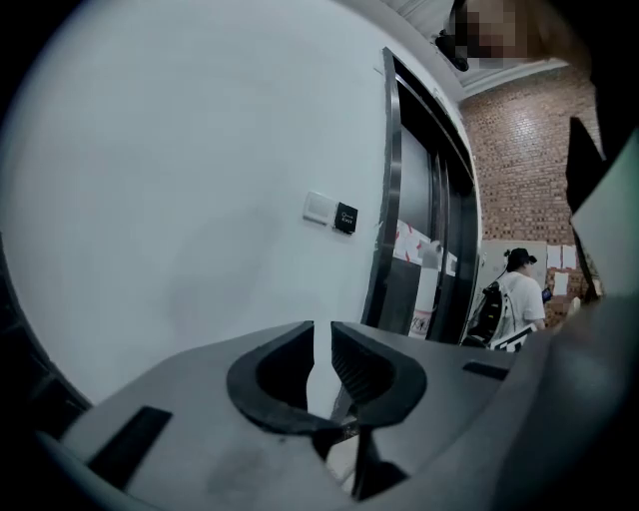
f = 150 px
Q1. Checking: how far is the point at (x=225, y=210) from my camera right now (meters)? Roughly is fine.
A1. Its depth is about 0.34 m.

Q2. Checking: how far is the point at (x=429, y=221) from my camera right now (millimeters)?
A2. It's 1153 mm away.

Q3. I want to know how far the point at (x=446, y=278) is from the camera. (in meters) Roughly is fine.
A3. 1.40 m.

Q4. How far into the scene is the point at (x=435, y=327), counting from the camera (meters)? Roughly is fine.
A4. I'd say 1.35 m.

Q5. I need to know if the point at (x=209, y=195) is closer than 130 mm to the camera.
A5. no

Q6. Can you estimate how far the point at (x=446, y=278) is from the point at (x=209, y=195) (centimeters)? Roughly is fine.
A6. About 206 cm, straight-line.

